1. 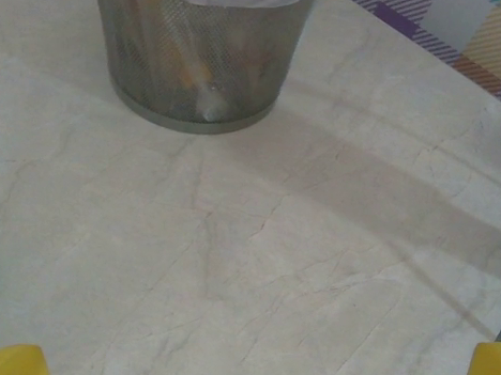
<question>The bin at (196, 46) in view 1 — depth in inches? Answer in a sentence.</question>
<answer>The bin at (196, 46) in view 1 sits about 15.1 in away.</answer>
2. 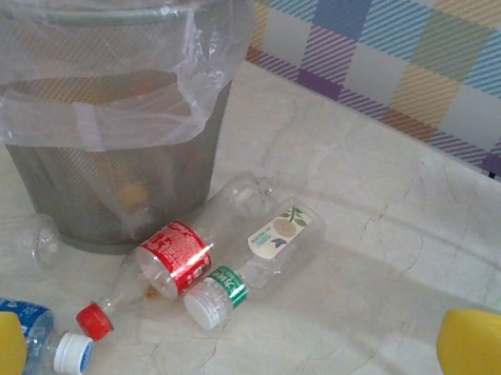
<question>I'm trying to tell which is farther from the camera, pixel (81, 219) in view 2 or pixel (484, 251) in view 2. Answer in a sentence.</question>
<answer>Pixel (484, 251) in view 2 is further.</answer>
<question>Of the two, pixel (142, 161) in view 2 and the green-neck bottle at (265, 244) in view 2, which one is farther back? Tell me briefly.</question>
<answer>Looks like the green-neck bottle at (265, 244) in view 2.</answer>
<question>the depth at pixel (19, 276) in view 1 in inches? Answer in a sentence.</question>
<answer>It's 13.6 in away.</answer>
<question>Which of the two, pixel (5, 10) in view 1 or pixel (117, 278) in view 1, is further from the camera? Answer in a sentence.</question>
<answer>My answer is pixel (5, 10) in view 1.</answer>
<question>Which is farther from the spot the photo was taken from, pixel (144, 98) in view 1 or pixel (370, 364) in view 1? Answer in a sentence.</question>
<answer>Pixel (144, 98) in view 1 is more distant.</answer>
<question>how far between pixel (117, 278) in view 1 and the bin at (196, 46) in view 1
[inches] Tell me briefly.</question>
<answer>Estimated: 8.5 in.</answer>
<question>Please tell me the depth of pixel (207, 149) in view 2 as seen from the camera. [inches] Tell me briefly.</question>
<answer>Around 16.5 in.</answer>
